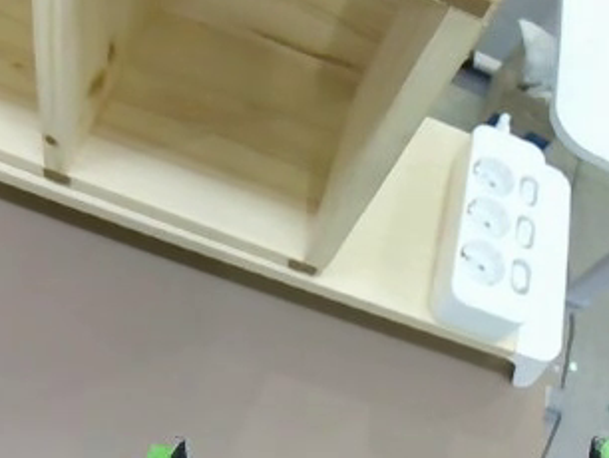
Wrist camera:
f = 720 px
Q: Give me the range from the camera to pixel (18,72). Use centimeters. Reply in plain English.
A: The depth of pixel (18,72) is 52.6 cm.
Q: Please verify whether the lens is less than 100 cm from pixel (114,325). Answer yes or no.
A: yes
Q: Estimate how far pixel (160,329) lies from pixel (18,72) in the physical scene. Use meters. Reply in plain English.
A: The segment joining pixel (18,72) and pixel (160,329) has a length of 0.228 m.
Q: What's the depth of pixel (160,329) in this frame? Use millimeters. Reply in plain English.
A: Pixel (160,329) has a depth from the camera of 531 mm.
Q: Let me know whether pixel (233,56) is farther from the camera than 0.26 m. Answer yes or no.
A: yes
